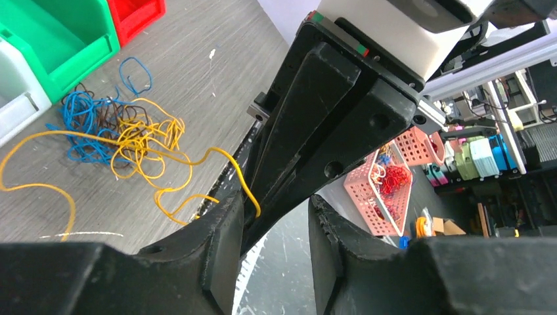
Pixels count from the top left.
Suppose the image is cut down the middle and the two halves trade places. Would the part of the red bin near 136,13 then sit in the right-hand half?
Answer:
yes
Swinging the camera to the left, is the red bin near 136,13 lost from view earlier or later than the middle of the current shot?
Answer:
later
